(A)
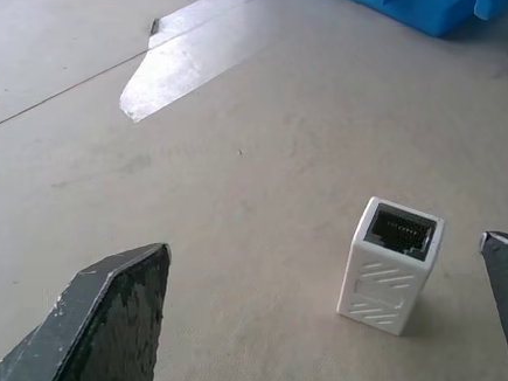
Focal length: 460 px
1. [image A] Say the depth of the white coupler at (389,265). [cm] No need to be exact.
Close to 11 cm.
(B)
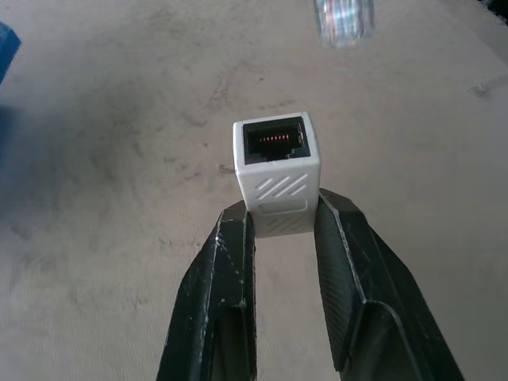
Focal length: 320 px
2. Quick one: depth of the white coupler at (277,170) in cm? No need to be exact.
Roughly 8 cm from the viewpoint.
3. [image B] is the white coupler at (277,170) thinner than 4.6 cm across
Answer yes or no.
yes
